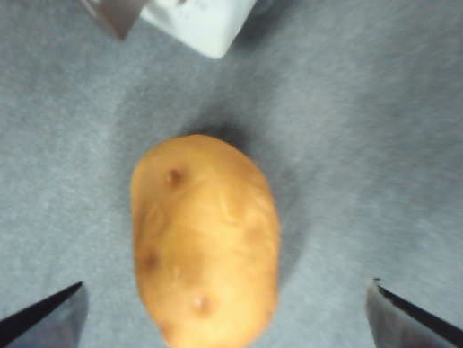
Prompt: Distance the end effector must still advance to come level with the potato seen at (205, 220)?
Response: 1.8 cm more.

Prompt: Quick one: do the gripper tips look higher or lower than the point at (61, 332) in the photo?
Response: In the photo, the gripper tips appear higher than the point at (61, 332).

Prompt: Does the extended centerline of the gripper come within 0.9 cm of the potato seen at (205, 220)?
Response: no

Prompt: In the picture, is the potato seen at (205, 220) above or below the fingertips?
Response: The potato seen at (205, 220) appears above the fingertips in the picture.

